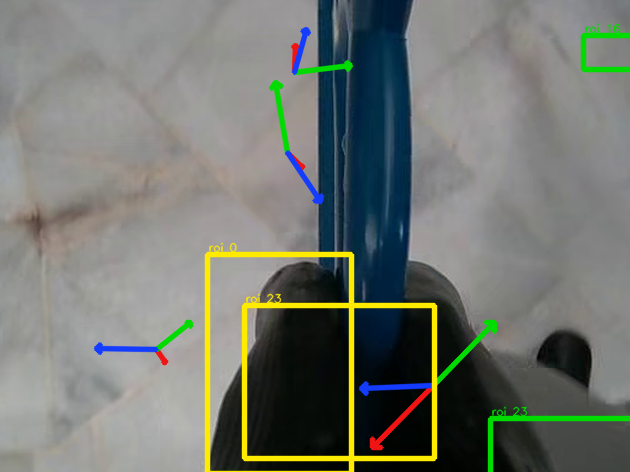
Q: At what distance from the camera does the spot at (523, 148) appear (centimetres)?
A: About 64.3 cm
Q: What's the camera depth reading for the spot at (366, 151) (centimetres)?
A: About 6.8 cm
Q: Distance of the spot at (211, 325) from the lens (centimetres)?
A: About 64.3 cm
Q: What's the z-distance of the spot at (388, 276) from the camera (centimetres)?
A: About 6.6 cm
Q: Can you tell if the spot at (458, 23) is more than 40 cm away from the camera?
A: Yes
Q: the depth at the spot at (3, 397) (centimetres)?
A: About 65.5 cm
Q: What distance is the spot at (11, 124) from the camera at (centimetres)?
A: About 68.3 cm
